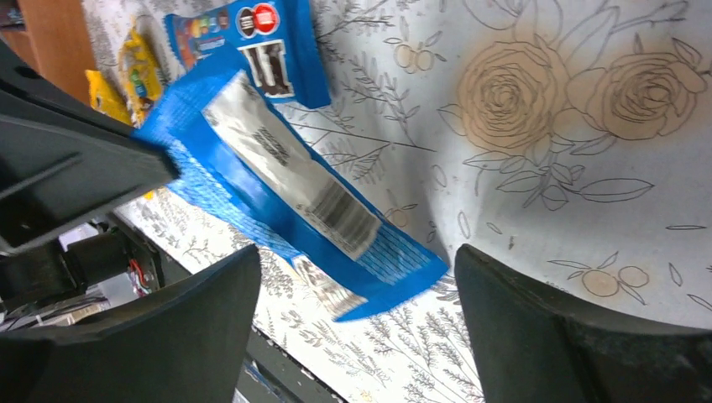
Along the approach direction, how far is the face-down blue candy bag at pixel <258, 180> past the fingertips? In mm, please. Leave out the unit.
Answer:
13
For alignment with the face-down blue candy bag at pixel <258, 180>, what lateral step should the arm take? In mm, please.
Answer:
37 to the left
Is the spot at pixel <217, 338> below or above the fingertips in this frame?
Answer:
below
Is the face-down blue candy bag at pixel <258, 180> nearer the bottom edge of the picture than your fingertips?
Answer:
no
